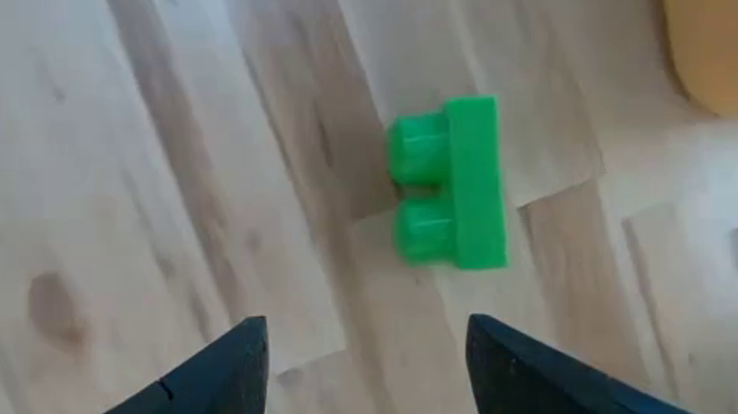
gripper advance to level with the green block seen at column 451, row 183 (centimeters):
9
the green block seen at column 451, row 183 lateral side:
right
